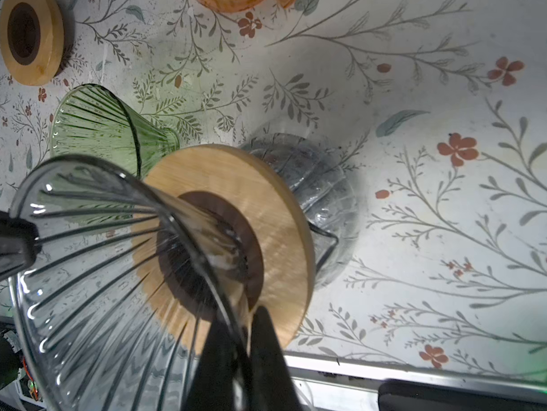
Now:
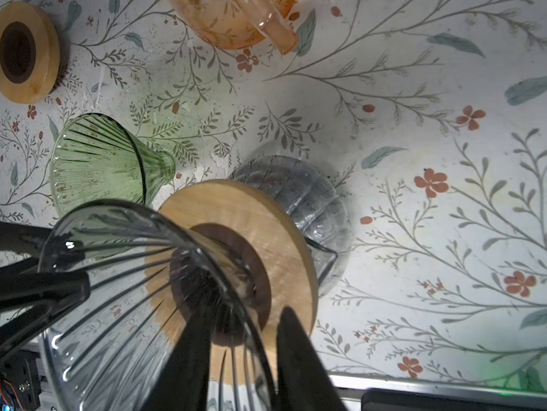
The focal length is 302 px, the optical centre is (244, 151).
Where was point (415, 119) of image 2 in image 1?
[438, 77]
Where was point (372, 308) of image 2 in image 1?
[390, 291]
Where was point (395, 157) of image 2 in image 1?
[414, 122]
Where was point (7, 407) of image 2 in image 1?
[31, 382]
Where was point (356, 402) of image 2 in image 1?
[373, 393]
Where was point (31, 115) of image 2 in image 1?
[42, 98]
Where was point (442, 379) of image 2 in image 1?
[470, 371]
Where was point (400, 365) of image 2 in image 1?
[422, 354]
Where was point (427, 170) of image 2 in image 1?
[453, 135]
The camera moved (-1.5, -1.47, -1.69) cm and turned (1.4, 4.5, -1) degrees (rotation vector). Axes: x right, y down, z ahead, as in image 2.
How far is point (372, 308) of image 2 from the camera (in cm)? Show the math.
Match in image 1: (390, 291)
Lens distortion: small, but non-square pixels can throw off triangulation
Depth ≈ 23.1 cm
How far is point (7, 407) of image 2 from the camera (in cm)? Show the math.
Match in image 1: (31, 382)
Lens distortion: small, but non-square pixels can throw off triangulation
Depth ≈ 41.1 cm
